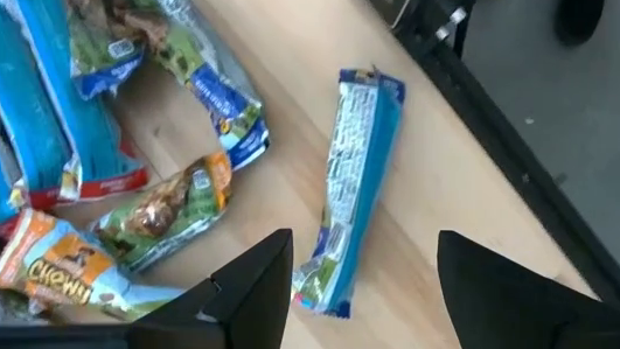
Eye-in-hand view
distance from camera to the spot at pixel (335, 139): 19 cm
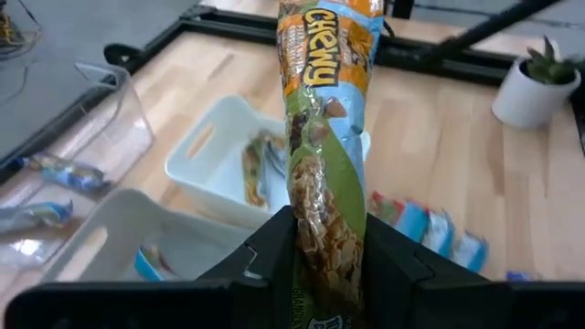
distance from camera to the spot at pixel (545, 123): 42 cm
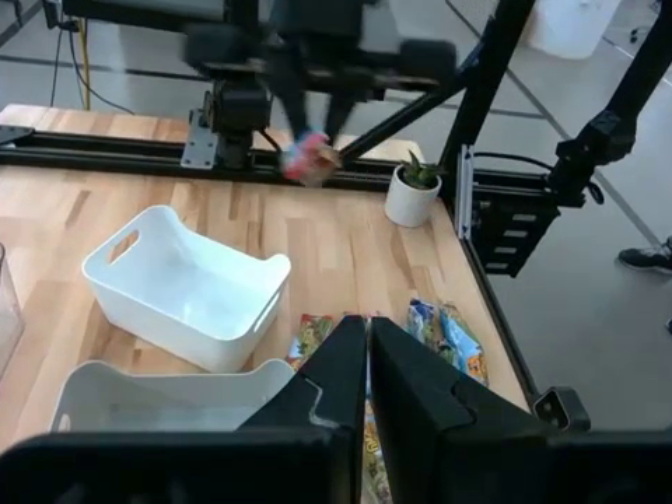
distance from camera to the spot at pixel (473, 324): 60 cm
